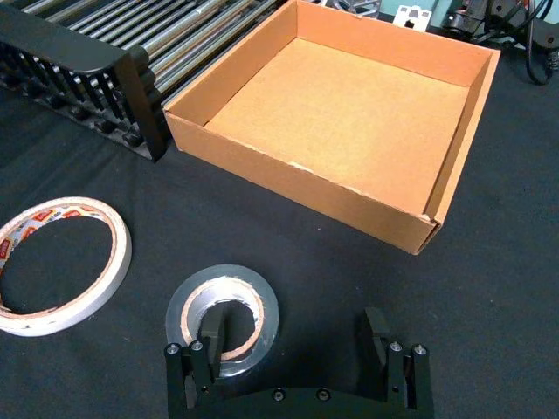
Question: depth of pixel (22, 235)
Give it in cm.
Answer: 23.3

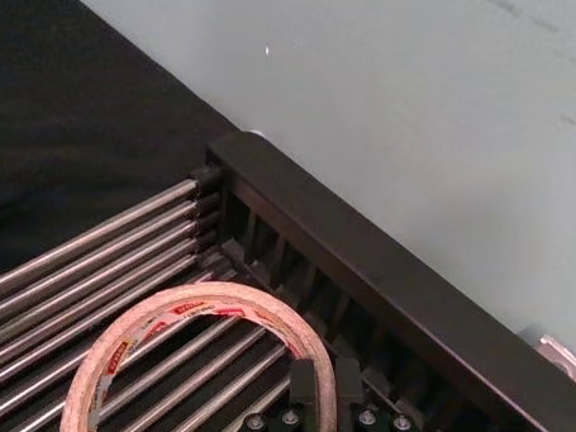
Question: depth of the black box at (405, 290)
Give it in cm.
Answer: 22.2

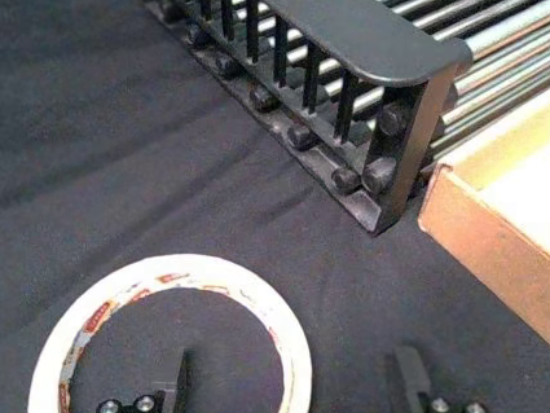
Question: depth of the white tape at (62, 359)
Give it in cm.
Answer: 17.4

